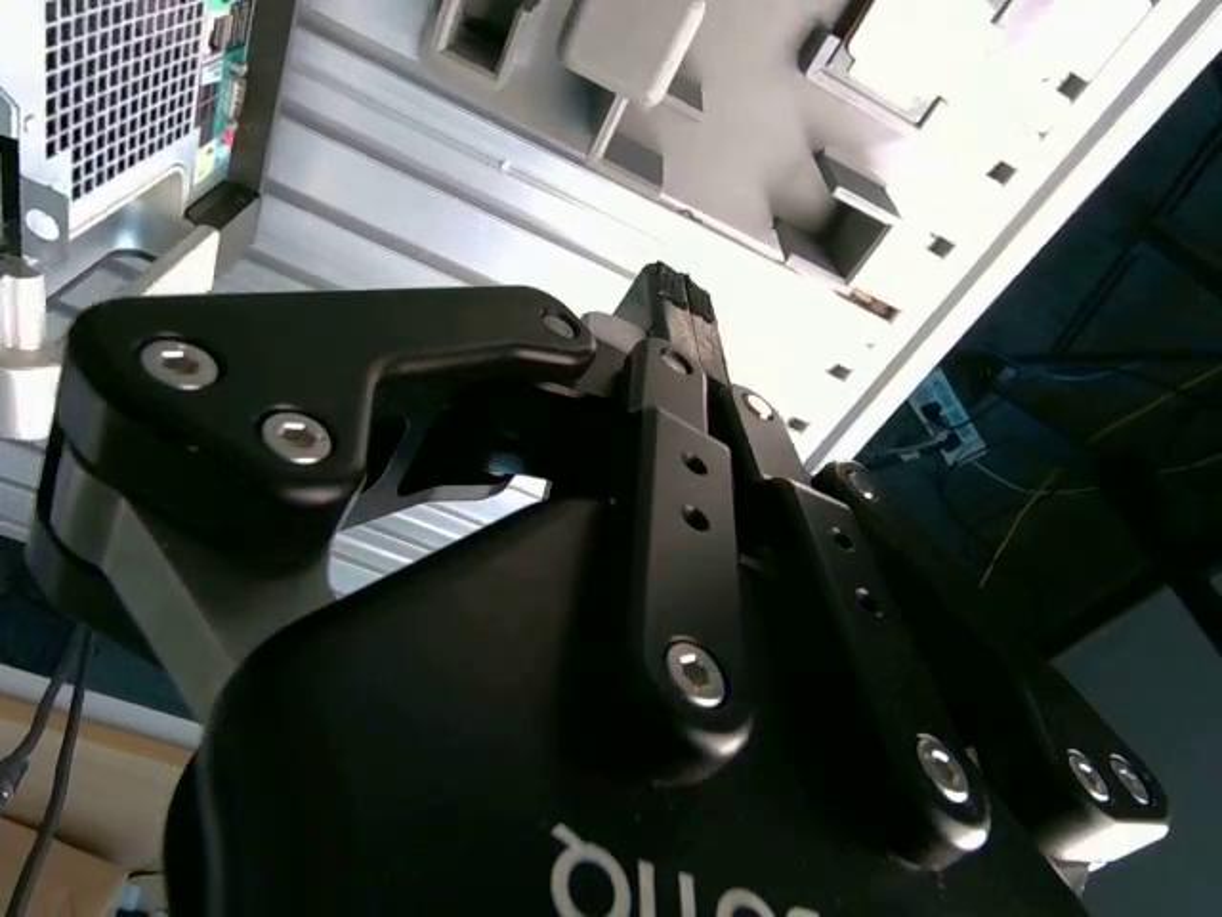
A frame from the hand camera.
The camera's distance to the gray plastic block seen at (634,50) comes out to 0.181 m.
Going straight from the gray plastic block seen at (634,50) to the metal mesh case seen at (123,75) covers 0.165 m.
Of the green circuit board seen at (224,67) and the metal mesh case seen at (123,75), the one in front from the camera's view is the metal mesh case.
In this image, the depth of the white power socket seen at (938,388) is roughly 1.365 m.
